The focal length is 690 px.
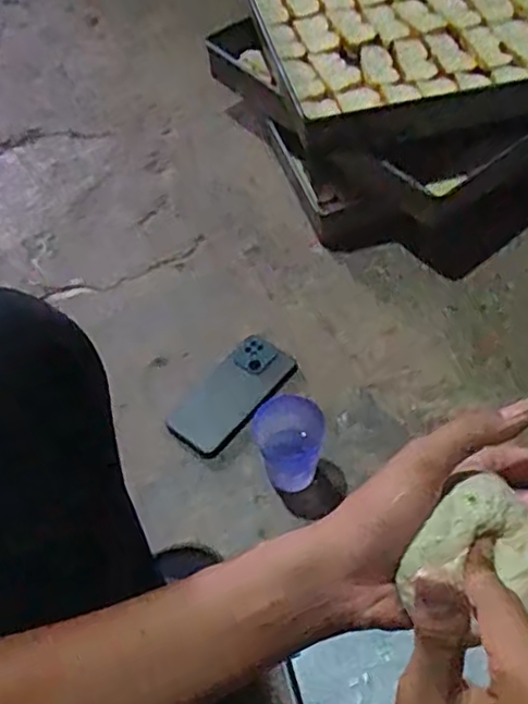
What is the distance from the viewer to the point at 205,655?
325mm

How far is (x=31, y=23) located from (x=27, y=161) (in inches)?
17.42

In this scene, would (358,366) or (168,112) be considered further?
(168,112)

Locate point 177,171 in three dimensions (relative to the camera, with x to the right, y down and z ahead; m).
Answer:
(-0.140, -0.293, 1.165)

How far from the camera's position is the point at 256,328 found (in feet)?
3.08

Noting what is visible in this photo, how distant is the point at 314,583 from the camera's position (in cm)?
33.2

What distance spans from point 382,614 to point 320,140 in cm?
71.2

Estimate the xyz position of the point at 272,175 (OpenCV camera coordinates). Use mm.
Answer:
(15, -272, 1104)

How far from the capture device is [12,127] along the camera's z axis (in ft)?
4.12

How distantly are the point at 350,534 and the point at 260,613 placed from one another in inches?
2.31

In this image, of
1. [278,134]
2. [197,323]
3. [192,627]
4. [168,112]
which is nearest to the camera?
[192,627]

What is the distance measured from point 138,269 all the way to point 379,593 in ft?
2.56

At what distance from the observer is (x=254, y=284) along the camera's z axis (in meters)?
0.99

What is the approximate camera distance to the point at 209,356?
0.93m

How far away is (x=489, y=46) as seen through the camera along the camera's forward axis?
99.4 centimetres

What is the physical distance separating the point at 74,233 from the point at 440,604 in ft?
3.12

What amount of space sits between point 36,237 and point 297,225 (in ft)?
1.31

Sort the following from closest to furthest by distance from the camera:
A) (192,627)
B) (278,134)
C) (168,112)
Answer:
(192,627) < (278,134) < (168,112)

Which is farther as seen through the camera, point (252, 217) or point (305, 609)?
point (252, 217)

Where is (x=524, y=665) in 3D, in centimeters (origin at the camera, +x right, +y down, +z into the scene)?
(10.7, 12.9, 26.9)

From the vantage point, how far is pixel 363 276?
3.202 feet

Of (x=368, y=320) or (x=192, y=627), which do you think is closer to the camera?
(x=192, y=627)

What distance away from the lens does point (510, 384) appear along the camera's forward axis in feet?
2.81
